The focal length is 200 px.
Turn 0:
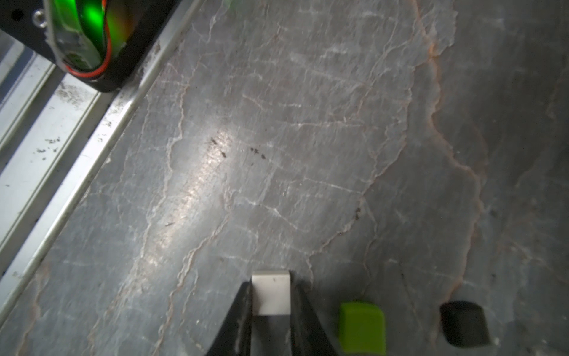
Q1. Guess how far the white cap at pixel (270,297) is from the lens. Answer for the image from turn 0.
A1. about 3.5 inches

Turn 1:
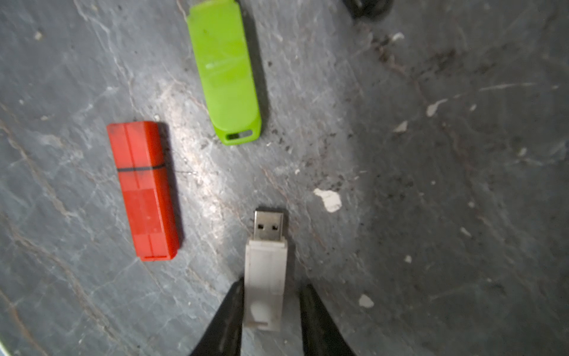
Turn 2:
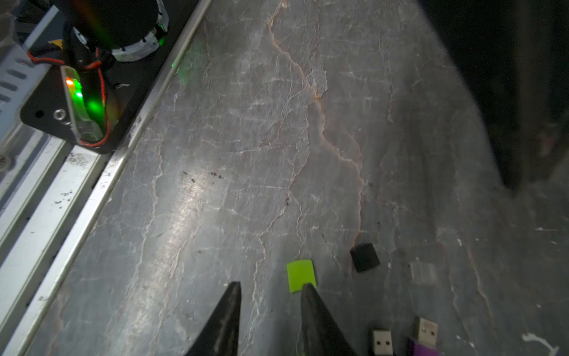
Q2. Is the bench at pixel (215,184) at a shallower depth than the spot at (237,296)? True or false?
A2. false

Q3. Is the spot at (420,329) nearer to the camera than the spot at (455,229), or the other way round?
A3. the spot at (420,329)

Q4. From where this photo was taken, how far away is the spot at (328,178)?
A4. about 6.2 inches

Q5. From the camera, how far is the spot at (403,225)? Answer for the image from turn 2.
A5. about 6.0 inches

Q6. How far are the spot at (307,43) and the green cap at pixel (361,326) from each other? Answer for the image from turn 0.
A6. about 5.1 inches

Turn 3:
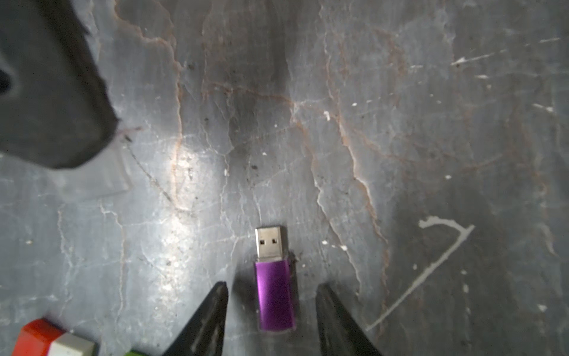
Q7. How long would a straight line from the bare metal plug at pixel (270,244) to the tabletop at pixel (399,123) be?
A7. about 3.3 inches

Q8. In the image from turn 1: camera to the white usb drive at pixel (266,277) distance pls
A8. about 3.4 inches

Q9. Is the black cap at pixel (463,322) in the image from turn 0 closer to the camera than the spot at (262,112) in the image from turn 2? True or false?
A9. true

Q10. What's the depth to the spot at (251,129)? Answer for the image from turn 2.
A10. about 6.4 inches

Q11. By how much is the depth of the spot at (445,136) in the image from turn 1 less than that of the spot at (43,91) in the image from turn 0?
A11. 1.0 inches

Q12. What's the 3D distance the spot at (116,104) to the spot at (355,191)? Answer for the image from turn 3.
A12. about 5.3 inches

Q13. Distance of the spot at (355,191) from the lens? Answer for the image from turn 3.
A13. about 3.9 inches

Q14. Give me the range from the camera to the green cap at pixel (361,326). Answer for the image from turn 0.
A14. about 3.5 inches

